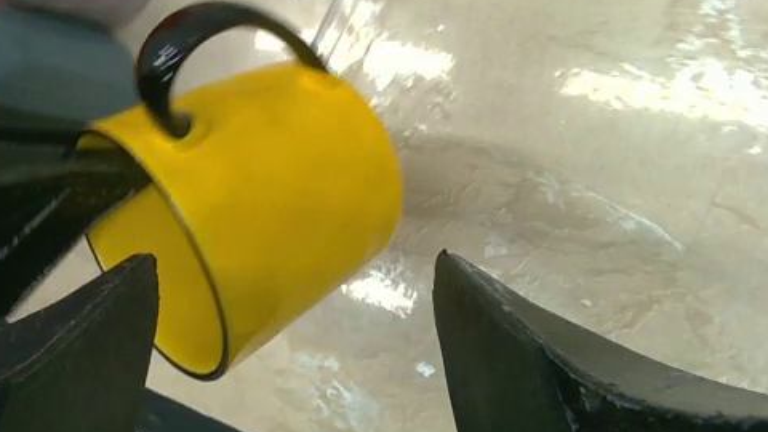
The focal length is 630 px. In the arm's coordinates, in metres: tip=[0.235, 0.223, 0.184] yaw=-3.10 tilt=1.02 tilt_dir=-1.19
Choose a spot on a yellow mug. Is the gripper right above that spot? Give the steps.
Yellow mug: pixel (271, 199)
Spot straight below the gripper: (469, 247)
Error right in the picture ≈ -0.019 m
Error up in the picture ≈ 0.018 m
Picture right, in the arm's axes = (cos(yaw), sin(yaw)) = (cos(-3.10), sin(-3.10)) = (-0.999, -0.042)
Picture up, in the arm's axes = (-sin(yaw), cos(yaw)) = (0.042, -0.999)
Move = error right · picture right + error up · picture up = -0.019 · (-0.999, -0.042) + 0.018 · (0.042, -0.999) = (0.020, -0.017) m
New position = tip + move = (0.235, 0.223) + (0.020, -0.017) = (0.255, 0.206) m
Distance to move = √(0.020² + (-0.017)²) = 0.026 m
Lined up (within 0.02 m)? 0.026 ≥ 0.02, so no
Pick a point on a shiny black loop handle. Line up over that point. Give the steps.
Shiny black loop handle: pixel (202, 21)
Spot straight below the gripper: (469, 247)
Error right in the picture ≈ -0.023 m
Error up in the picture ≈ 0.062 m
Picture right, in the arm's axes = (cos(yaw), sin(yaw)) = (cos(-3.10), sin(-3.10)) = (-0.999, -0.042)
Picture up, in the arm's axes = (-sin(yaw), cos(yaw)) = (0.042, -0.999)
Move = error right · picture right + error up · picture up = -0.023 · (-0.999, -0.042) + 0.062 · (0.042, -0.999) = (0.026, -0.061) m
New position = tip + move = (0.235, 0.223) + (0.026, -0.061) = (0.261, 0.162) m
Distance to move = √(0.026² + (-0.061)²) = 0.066 m
Lined up before moving (within 0.02 m)? 0.066 ≥ 0.02, so no
